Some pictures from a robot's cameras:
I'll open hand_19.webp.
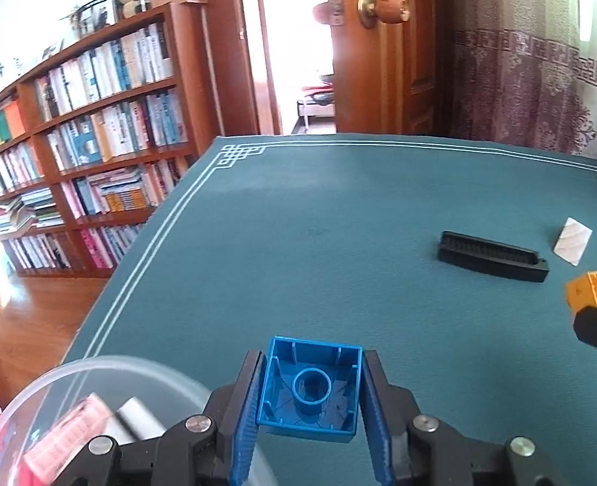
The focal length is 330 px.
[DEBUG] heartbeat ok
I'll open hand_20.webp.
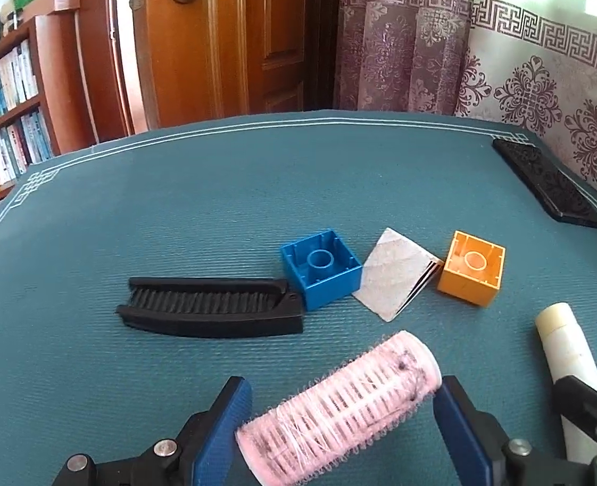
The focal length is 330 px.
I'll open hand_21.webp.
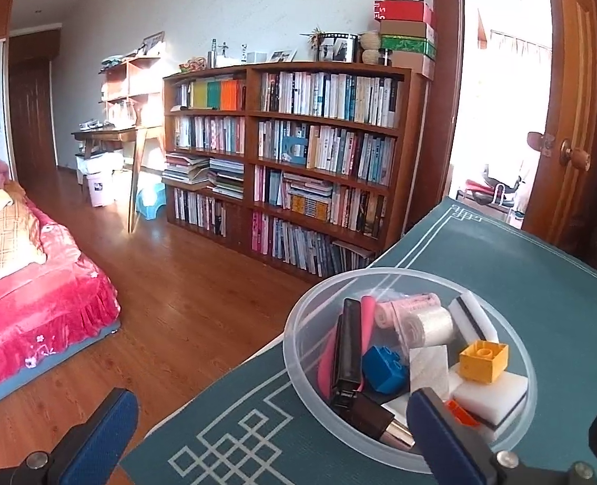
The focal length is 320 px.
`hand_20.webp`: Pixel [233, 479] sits 10.5 cm from the camera.
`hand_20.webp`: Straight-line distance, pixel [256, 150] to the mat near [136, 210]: 13.0 cm.
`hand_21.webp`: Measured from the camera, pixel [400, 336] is 25.8 cm away.
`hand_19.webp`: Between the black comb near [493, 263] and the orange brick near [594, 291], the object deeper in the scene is the black comb.
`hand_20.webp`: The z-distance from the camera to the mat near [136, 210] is 25.2 cm.
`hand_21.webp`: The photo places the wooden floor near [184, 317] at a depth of 131.6 cm.
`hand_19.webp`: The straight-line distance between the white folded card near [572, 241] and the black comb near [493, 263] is 10.7 cm.
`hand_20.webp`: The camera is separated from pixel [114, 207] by 26.0 cm.
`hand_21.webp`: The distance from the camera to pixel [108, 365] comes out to 98.7 cm.
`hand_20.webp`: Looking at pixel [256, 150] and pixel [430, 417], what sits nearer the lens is pixel [430, 417].
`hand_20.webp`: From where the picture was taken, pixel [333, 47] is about 80.9 cm away.
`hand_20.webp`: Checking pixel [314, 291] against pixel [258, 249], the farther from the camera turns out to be pixel [258, 249].
